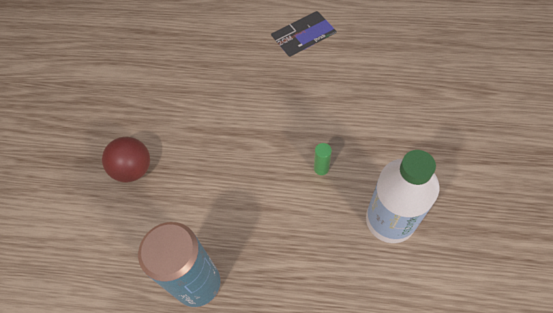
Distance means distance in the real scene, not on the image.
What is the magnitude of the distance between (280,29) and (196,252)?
1.342 feet

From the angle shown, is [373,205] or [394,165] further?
[373,205]

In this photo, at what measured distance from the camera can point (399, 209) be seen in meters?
0.435

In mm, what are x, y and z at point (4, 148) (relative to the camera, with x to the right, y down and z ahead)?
(-366, -11, 606)

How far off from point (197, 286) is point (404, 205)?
8.36 inches

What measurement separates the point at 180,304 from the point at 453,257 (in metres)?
0.310

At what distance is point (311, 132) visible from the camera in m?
0.595

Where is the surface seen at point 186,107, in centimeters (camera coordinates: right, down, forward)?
(-12.5, -6.7, 62.3)

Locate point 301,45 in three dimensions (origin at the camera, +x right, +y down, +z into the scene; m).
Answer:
(0.037, -0.163, 0.666)

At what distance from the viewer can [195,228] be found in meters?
0.540

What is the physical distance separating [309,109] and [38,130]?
37.2cm

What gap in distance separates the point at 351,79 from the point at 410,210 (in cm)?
25.9

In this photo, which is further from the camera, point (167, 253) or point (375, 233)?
point (375, 233)

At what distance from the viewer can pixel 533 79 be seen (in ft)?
2.031

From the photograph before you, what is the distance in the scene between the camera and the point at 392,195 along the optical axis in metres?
0.432

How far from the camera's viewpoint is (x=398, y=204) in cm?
43.3

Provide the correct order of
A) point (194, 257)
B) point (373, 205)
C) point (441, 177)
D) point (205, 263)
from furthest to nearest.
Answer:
point (441, 177), point (373, 205), point (205, 263), point (194, 257)

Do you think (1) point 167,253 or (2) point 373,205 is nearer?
(1) point 167,253

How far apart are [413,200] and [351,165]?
151mm

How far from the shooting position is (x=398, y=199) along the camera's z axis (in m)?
0.430

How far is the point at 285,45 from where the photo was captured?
2.188ft

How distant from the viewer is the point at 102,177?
0.578 metres

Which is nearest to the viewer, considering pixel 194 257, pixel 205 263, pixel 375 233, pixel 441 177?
pixel 194 257
